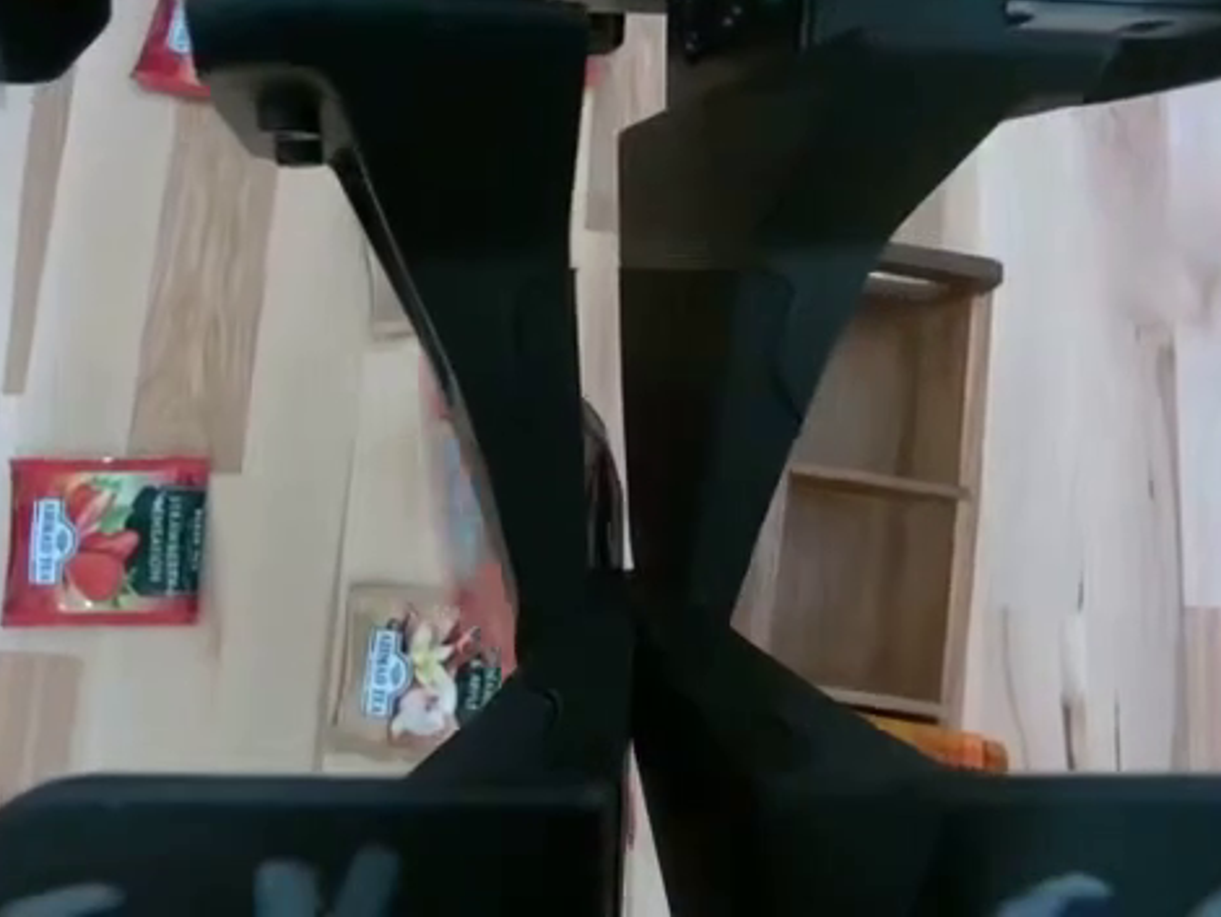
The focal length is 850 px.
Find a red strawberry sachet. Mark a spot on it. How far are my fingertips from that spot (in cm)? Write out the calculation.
Where the fingertips would meet: pixel (628, 599), depth ~ 10.9 cm
Red strawberry sachet: pixel (107, 513), depth ~ 32.8 cm
Forward = object depth - fingertip depth = 32.8 - 10.9 = 21.9 cm
Right of the fingertips ~ -18.2 cm
Down from the fingertips ~ 0.4 cm
Straight-line distance = sqrt(forward**2 + right**2 + down**2) = sqrt(21.9**2 + (-18.2)**2 + 0.4**2) = 28.5 cm
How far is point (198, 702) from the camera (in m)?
0.324
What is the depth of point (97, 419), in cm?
33.7
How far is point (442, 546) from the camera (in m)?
0.338
